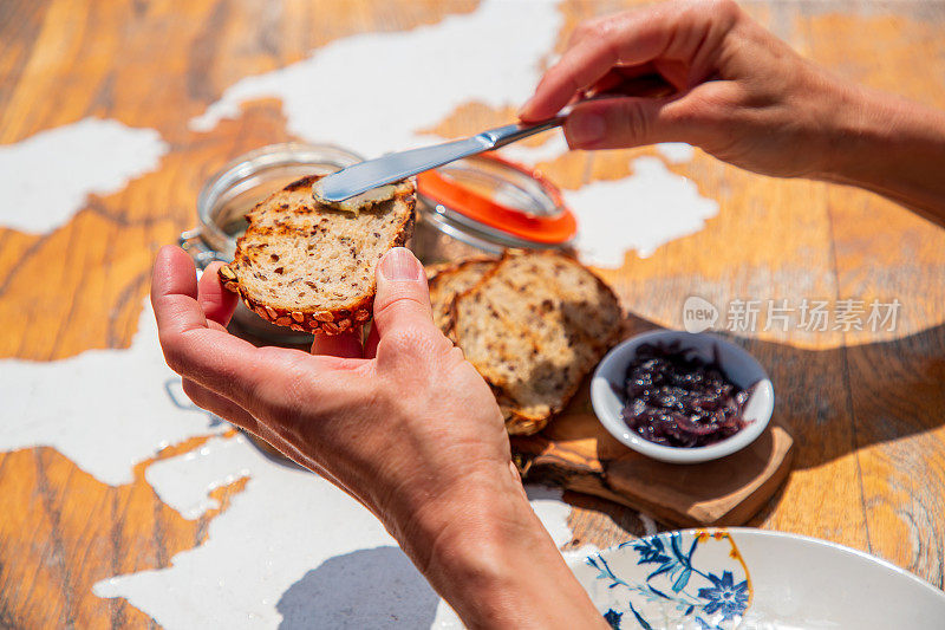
Prompt: Estimate the distance between the camera and the whole grain bread slice at (317, 257).
Response: The whole grain bread slice at (317, 257) sits about 557 mm away.

Prompt: Estimate the distance between the camera and the white ceramic bowl at (702, 349).
Response: The white ceramic bowl at (702, 349) sits about 615 mm away.

Prompt: Estimate the distance between the camera and the butter knife at (468, 145).
Response: The butter knife at (468, 145) sits about 585 mm away.

Prompt: Estimate the distance between the camera and the point at (812, 376).
Response: The point at (812, 376) sits about 643 mm away.

Prompt: Estimate the distance between the camera and the point at (298, 365).
Response: The point at (298, 365) sits about 466 mm away.

Prompt: Estimate the distance between the camera and the point at (37, 423).
Response: The point at (37, 423) sits about 632 mm away.

Prompt: Give the 3D distance separating the white ceramic bowl at (702, 349) and the point at (812, 376).
Response: Just about 73 mm.

